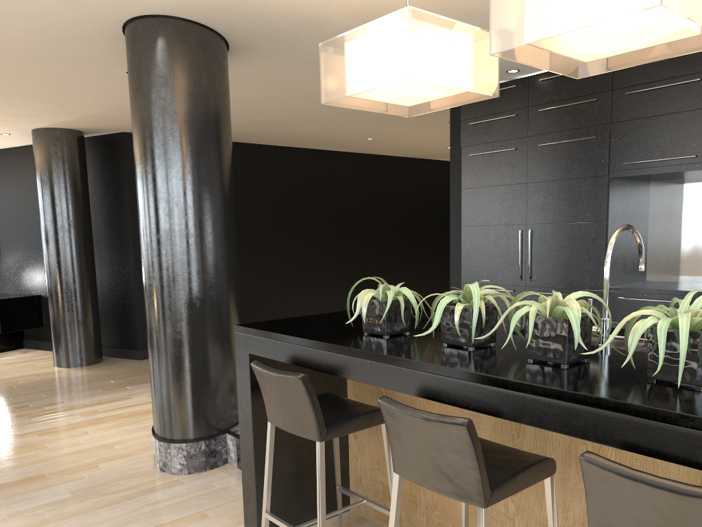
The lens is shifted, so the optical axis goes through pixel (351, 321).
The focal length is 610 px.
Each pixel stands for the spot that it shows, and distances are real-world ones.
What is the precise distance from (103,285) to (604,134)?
5.96 meters

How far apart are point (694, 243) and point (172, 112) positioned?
4.01m

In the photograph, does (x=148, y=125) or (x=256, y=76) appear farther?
(x=256, y=76)

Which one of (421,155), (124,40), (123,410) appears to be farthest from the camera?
(421,155)

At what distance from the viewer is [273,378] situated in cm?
240

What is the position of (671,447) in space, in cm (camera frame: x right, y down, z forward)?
(72, 28, 136)

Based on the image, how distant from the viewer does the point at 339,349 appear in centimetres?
226

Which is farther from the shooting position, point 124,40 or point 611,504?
point 124,40

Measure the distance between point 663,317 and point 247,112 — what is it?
540 centimetres

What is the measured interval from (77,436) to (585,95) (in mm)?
4675

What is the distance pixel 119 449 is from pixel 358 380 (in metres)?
2.80

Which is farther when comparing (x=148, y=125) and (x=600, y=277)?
(x=600, y=277)

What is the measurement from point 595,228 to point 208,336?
119 inches

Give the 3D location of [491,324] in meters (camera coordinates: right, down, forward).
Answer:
(0.51, 0.01, 2.17)

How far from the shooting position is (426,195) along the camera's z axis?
1049 centimetres

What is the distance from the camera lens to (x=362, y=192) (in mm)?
9564

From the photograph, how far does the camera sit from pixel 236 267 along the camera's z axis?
4.13 m

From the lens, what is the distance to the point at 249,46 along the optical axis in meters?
4.04

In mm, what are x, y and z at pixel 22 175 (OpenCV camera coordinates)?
(-4363, -1943, 8049)

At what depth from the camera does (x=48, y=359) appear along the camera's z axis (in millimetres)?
7653

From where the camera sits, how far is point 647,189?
4.97 metres

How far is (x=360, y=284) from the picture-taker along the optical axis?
9.71 meters

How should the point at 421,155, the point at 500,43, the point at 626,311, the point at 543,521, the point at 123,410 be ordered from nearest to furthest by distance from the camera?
the point at 500,43 < the point at 543,521 < the point at 626,311 < the point at 123,410 < the point at 421,155
